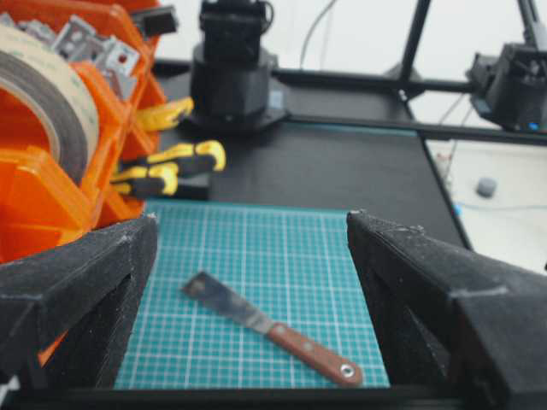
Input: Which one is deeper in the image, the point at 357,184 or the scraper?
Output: point at 357,184
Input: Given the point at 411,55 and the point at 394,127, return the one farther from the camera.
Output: point at 411,55
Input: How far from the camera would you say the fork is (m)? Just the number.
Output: Not in frame
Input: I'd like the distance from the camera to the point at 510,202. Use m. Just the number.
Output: 2.964
